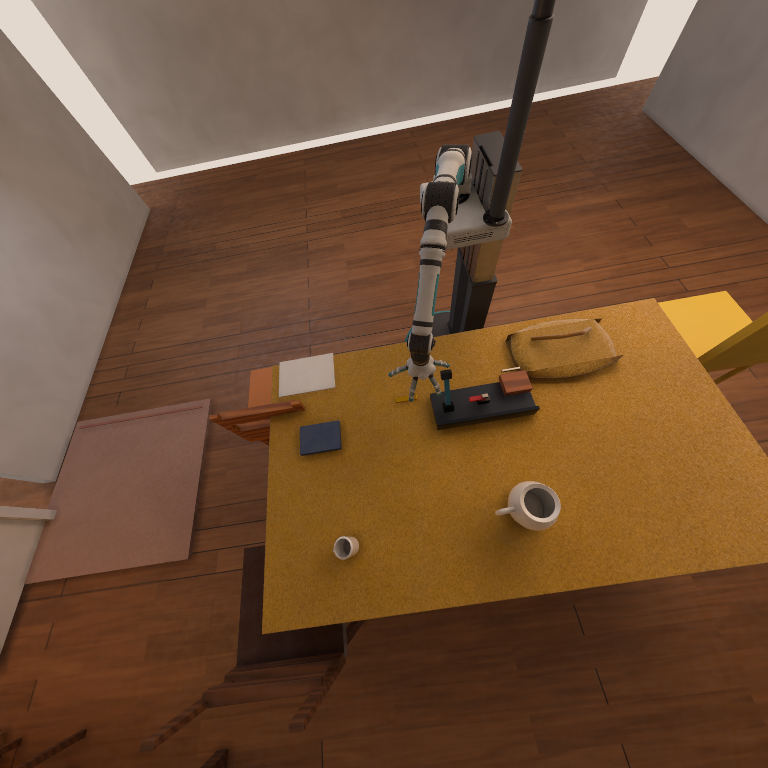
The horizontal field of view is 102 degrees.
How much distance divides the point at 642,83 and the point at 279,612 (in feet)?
20.711

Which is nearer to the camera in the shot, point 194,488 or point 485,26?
point 194,488

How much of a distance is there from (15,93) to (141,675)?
14.132 feet

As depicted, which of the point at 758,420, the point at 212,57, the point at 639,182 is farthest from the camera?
the point at 212,57

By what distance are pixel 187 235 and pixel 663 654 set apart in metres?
5.024

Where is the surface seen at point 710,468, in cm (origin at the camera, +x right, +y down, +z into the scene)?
(121.4, 31.4, 114.2)

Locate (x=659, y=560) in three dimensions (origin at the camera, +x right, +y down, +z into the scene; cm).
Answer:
(93.0, 59.6, 103.7)

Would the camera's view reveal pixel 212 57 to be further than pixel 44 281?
Yes

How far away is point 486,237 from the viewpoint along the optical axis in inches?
45.28

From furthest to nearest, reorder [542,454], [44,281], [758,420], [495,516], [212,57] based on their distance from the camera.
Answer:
[212,57]
[44,281]
[758,420]
[542,454]
[495,516]

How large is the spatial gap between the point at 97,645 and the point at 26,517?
0.928 m

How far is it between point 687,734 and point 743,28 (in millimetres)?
4891

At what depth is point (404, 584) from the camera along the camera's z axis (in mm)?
1089

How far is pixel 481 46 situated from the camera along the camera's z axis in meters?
3.482

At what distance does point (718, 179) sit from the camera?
2.881 m

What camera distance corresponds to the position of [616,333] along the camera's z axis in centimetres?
143.4

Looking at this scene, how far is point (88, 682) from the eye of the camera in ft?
5.582

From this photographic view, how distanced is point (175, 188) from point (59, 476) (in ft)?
11.753

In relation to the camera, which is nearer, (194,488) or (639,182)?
(194,488)

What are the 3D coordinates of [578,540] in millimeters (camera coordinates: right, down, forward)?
(689, 555, 1089)

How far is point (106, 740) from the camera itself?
5.193ft

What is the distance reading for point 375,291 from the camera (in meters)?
2.746

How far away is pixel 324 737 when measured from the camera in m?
1.496
